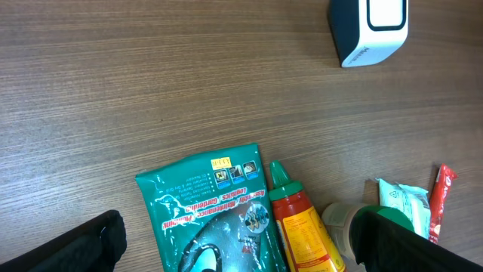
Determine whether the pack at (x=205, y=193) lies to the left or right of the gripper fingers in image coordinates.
left
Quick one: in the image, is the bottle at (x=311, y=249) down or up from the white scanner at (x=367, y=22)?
down
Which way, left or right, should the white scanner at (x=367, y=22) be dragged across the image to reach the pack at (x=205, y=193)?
left
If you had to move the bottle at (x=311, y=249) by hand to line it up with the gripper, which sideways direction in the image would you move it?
left
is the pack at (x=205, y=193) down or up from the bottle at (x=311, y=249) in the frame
up
